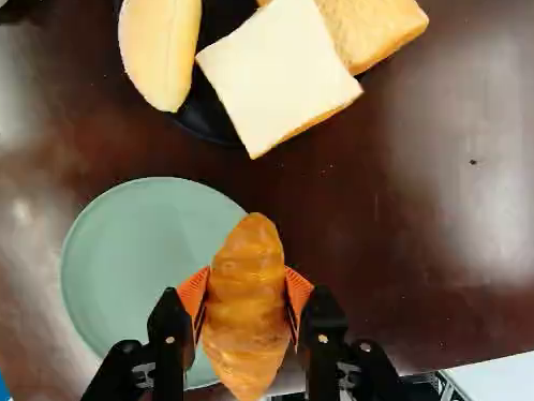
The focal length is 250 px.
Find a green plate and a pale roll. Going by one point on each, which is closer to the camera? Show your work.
Green plate: pixel (127, 265), depth: about 29.9 cm
Pale roll: pixel (160, 40), depth: about 20.5 cm
Comparison: 20.5 < 29.9
Answer: pale roll
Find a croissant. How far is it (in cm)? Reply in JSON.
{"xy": [248, 328], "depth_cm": 15.7}
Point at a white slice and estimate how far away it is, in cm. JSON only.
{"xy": [281, 70], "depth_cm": 21.8}
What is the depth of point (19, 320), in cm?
33.2
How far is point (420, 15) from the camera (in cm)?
20.6
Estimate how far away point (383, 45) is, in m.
0.215
